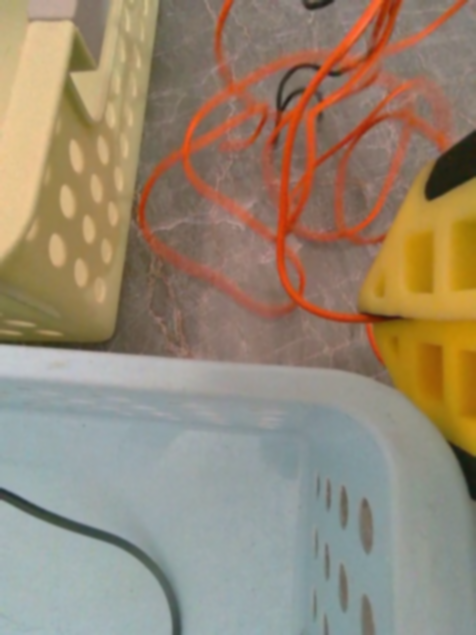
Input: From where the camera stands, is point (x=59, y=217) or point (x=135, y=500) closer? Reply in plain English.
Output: In this photo, of point (x=59, y=217) and point (x=135, y=500), the one closer to the camera is point (x=59, y=217).
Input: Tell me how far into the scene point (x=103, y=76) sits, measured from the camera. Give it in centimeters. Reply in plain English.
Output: By my estimate, point (x=103, y=76) is 11.9 cm from the camera.
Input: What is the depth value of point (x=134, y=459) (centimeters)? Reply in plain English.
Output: The camera sees point (x=134, y=459) at a depth of 13.6 cm.
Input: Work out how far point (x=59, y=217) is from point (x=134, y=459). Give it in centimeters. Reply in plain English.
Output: distance from point (x=59, y=217) to point (x=134, y=459) is roughly 8.3 cm
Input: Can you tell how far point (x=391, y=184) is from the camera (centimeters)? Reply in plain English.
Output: Point (x=391, y=184) lies at roughly 15.9 cm from the camera.
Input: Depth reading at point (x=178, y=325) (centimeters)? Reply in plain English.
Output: Looking through the camera, point (x=178, y=325) is about 15.0 cm away.
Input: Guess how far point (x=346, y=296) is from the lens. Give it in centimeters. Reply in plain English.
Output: The z-distance from the camera to point (x=346, y=296) is 14.8 cm.
